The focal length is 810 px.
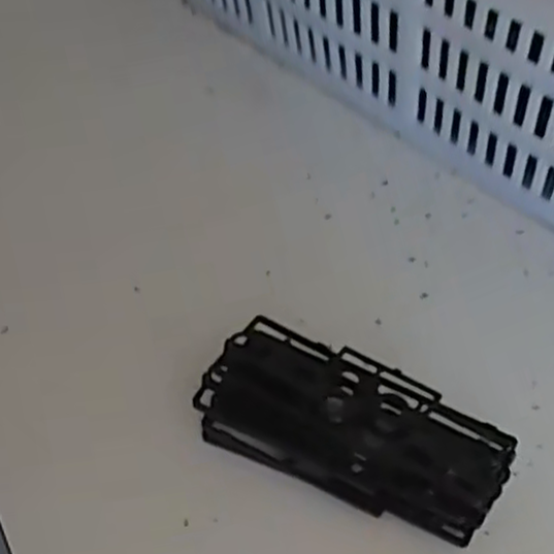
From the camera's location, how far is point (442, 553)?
1.063 ft

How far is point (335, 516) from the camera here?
1.105 feet

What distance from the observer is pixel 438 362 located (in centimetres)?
38.6

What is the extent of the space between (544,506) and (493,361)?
7.6cm

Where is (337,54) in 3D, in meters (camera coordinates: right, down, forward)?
(0.035, -0.128, 0.476)

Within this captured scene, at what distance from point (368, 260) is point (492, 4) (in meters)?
0.133

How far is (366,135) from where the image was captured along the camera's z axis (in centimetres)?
48.0

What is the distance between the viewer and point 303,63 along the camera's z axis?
1.669ft

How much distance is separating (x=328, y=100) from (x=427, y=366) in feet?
0.641

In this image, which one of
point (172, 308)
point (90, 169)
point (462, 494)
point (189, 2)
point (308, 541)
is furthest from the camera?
point (90, 169)

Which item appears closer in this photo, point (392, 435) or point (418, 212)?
point (392, 435)

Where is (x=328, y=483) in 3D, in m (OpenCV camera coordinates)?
(0.022, 0.087, 0.335)

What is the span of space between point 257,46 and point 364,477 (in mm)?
315

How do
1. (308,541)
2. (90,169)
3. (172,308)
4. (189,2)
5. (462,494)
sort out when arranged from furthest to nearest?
1. (90,169)
2. (189,2)
3. (172,308)
4. (308,541)
5. (462,494)

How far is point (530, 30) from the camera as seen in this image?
1.159 ft

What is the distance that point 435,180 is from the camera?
0.453 m

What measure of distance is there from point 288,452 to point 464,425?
7.5 centimetres

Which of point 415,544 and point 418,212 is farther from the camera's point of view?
point 418,212

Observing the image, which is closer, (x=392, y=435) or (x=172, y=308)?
(x=392, y=435)

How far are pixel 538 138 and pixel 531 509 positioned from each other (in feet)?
0.576

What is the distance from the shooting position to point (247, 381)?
34.1cm

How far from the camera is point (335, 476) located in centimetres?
33.3

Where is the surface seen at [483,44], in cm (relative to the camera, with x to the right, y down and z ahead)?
(9.5, -10.7, 38.3)
